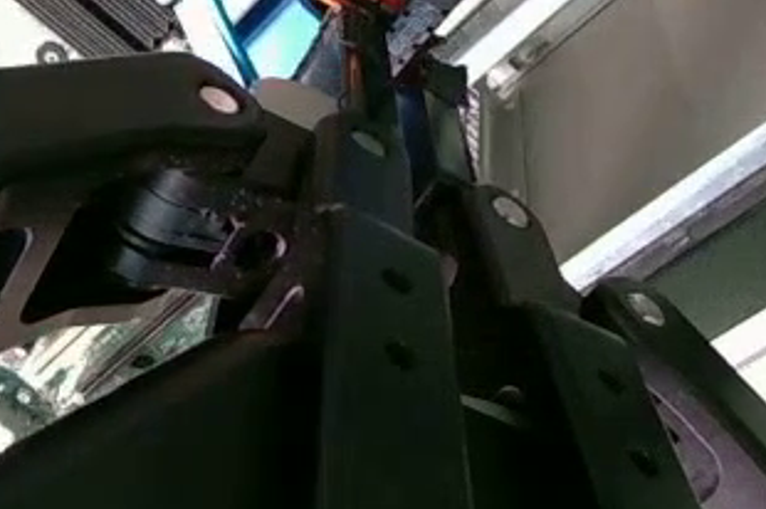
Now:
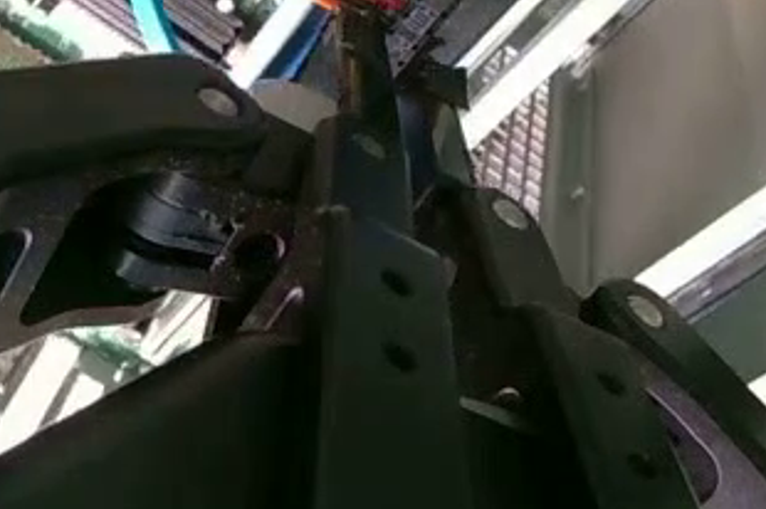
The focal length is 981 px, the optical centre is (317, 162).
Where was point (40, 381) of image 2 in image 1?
out of view
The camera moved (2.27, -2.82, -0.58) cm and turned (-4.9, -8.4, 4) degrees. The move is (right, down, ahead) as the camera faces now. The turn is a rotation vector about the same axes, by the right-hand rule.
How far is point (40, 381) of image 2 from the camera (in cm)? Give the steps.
In image 1: out of view, so can't triangulate
Depth by eye ≈ 46.2 cm
